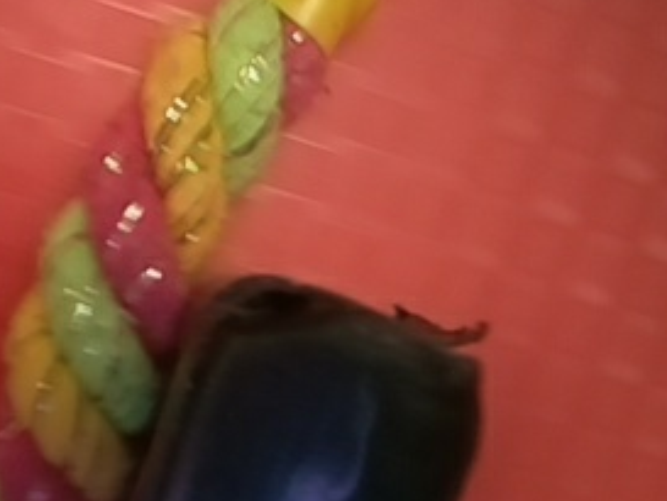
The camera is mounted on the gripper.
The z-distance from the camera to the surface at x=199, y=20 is 4 inches.
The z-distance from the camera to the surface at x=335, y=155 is 4 inches.
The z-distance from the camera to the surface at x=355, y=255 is 4 inches.
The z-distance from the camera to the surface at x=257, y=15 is 4 inches.
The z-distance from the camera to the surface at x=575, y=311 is 5 inches.
